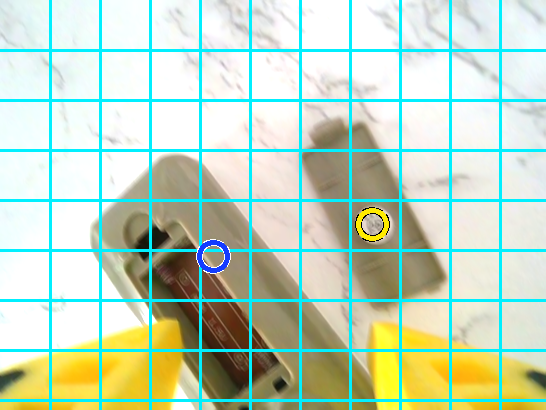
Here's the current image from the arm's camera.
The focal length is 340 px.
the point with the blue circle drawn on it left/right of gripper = left
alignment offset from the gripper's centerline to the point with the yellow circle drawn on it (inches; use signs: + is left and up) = (-1.2, +0.9)
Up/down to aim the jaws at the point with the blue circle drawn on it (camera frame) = up
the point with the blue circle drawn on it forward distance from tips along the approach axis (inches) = 0.5
